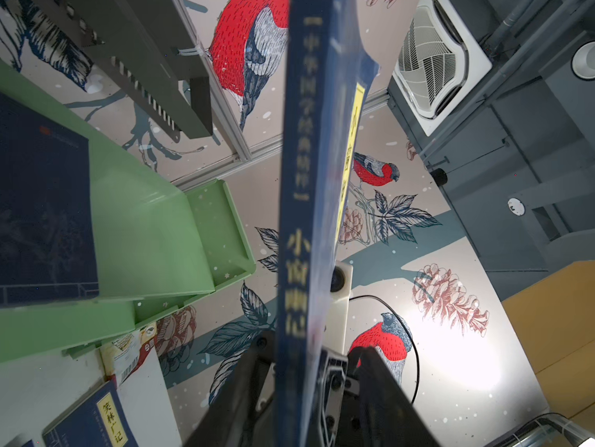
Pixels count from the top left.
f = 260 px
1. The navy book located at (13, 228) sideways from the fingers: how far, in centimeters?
17.7 centimeters to the left or so.
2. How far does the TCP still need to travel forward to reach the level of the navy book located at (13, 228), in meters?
About 0.078 meters along the axis.
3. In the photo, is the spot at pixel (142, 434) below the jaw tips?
Yes.
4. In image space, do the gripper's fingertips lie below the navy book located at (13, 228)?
Yes.
